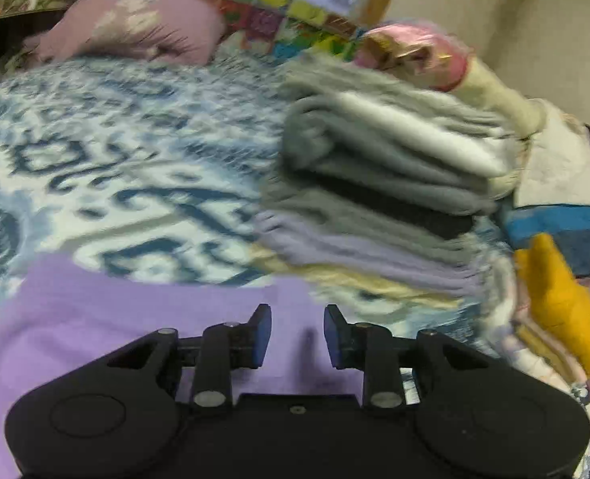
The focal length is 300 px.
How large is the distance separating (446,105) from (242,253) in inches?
9.40

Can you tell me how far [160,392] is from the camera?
55mm

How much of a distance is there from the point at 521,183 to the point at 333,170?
686 mm

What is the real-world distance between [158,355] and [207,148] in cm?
39.8

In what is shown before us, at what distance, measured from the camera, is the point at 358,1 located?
114.1 centimetres

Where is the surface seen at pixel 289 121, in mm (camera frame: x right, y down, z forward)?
(-4, -92, 221)

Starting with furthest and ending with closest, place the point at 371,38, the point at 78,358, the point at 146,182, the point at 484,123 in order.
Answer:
1. the point at 371,38
2. the point at 146,182
3. the point at 484,123
4. the point at 78,358

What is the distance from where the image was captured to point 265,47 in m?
1.229

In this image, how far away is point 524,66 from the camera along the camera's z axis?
3.287ft

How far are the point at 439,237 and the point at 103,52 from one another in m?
1.060

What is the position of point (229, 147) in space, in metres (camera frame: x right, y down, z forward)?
(-0.103, -0.145, 0.450)

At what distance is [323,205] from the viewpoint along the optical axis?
0.859ft

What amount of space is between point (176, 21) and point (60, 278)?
93.9cm

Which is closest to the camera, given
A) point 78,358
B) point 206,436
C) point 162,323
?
point 206,436

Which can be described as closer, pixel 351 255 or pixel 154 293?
pixel 154 293

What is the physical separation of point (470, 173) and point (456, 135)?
0.129 feet

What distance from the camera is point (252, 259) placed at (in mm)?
272

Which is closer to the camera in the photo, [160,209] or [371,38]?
[160,209]

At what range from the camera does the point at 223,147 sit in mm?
439

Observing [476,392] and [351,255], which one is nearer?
[476,392]

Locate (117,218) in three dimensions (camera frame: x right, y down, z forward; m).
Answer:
(-0.165, -0.020, 0.243)

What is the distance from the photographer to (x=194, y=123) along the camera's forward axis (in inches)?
18.91

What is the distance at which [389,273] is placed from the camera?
0.900ft
